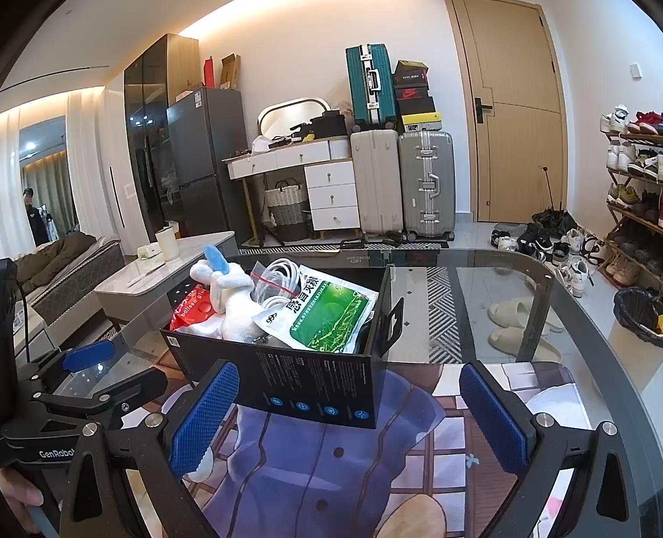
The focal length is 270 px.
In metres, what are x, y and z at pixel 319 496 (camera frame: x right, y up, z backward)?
(-0.010, -0.139, -0.121)

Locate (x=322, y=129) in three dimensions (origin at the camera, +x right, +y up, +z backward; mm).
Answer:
(-76, 961, -1672)

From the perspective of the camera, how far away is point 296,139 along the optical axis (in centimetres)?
174.5

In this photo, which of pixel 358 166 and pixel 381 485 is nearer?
pixel 381 485

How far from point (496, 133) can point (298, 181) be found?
1.65m

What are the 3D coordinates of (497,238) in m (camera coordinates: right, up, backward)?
(1.015, 0.206, -1.426)

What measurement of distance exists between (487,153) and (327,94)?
1.36 meters

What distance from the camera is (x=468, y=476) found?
114 millimetres

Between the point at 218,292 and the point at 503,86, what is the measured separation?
7.865ft

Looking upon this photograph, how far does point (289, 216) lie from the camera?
2.02 meters

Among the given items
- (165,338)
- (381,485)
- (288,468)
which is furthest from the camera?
(165,338)

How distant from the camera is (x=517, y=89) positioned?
4.578 ft

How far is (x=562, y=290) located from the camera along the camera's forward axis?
0.924 feet

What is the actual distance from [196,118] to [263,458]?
7.714ft

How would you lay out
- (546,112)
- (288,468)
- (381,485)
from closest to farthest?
(381,485), (288,468), (546,112)

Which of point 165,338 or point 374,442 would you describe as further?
point 165,338

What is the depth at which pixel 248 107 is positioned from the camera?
6.816 feet

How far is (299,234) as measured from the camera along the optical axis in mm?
2071

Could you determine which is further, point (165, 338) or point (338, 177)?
point (338, 177)

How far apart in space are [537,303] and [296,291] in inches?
15.04

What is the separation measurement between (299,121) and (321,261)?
1898 mm

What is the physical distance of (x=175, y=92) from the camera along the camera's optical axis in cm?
176.8

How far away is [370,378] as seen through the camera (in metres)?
0.14
